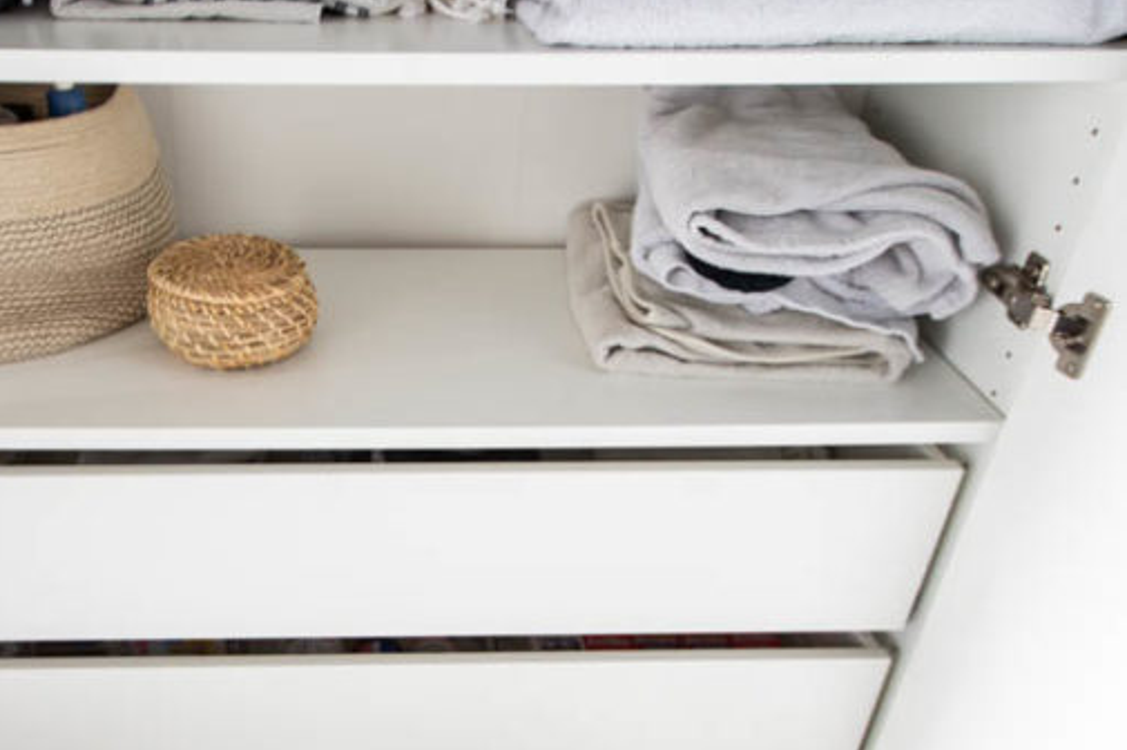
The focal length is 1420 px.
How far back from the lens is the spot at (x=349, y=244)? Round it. Around 132 cm.
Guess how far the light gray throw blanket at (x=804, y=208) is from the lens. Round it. Around 103 cm.
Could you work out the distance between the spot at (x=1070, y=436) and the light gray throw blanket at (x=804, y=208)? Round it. Around 24 cm.
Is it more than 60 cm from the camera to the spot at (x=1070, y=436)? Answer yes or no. Yes.
